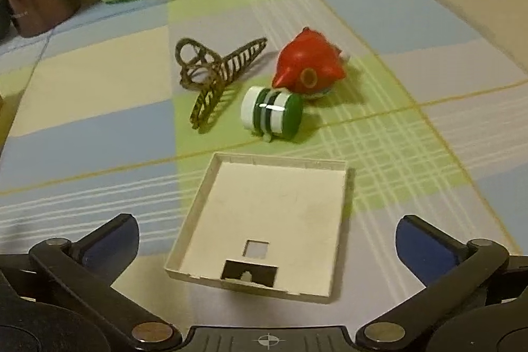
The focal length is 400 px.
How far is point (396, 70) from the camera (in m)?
0.312
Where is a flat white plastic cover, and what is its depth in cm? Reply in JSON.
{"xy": [269, 196], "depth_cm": 23.4}
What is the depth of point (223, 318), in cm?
17.9
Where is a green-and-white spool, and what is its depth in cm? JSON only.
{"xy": [272, 114], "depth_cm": 25.4}
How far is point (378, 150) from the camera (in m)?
0.251
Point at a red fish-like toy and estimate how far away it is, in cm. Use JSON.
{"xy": [309, 69], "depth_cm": 26.8}
